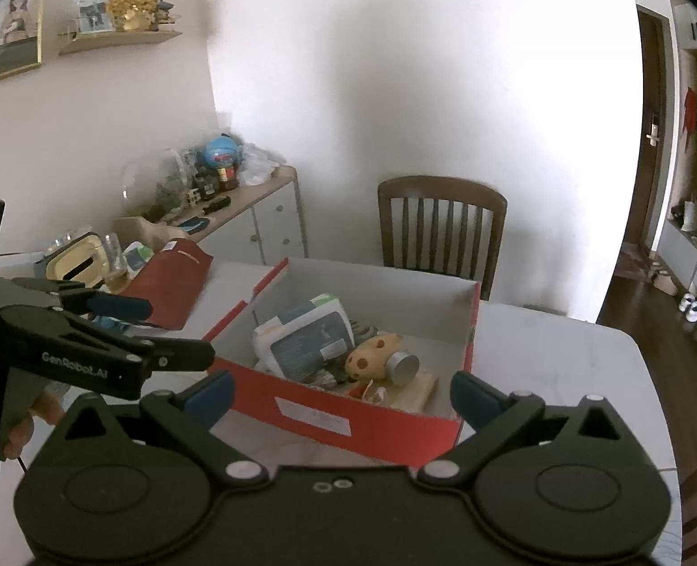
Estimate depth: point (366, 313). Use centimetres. It's 48.6 centimetres away.
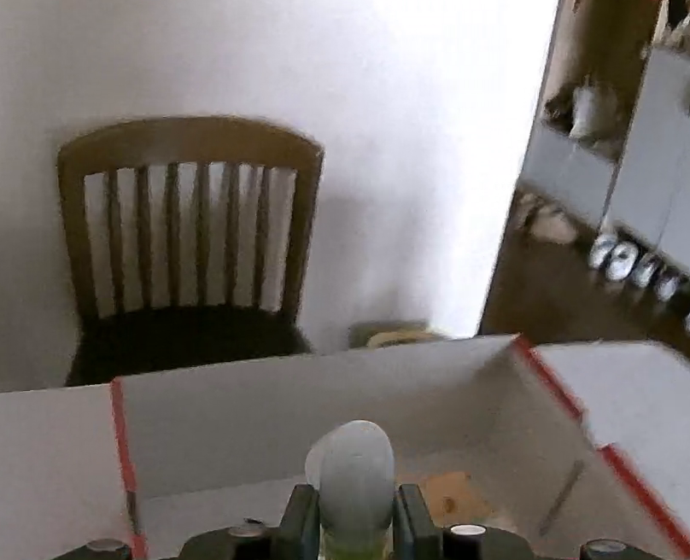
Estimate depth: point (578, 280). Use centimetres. It's 249.1 centimetres away.
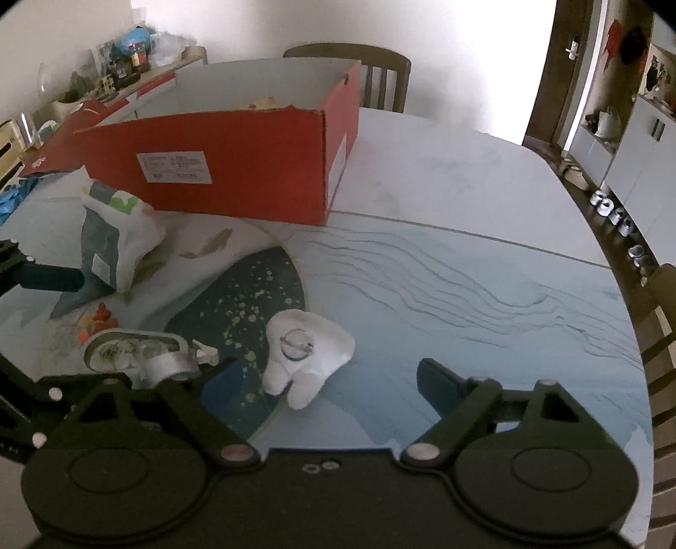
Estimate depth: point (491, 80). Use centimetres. It's 84.6 centimetres away.
